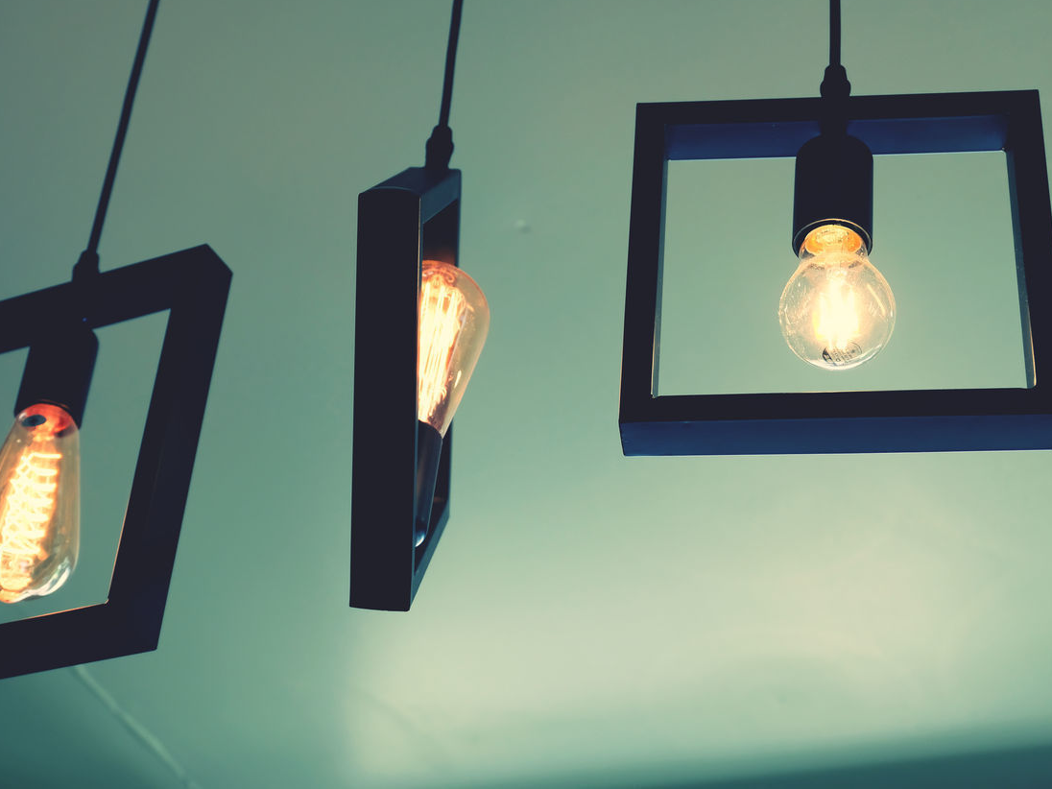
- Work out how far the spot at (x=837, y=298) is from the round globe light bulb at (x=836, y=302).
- 2 mm.
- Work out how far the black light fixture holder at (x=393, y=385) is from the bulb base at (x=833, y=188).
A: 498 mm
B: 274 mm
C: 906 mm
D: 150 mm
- B
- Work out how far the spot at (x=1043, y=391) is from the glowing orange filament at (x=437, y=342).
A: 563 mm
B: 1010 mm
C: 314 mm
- C
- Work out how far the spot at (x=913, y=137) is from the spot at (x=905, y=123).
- 13 mm.
